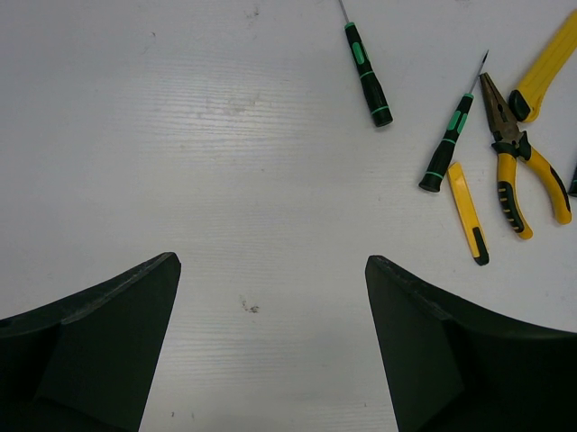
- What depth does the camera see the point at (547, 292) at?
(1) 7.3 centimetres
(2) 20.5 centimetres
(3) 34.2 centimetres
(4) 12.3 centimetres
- (3)
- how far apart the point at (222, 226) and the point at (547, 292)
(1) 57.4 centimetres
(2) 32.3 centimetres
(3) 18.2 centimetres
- (2)
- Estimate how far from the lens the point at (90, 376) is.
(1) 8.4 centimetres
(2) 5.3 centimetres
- (1)
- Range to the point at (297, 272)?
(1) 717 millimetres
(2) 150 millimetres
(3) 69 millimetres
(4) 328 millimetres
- (4)
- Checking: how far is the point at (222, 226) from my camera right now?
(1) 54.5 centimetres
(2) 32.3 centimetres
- (2)
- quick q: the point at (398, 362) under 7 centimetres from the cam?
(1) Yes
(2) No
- (2)
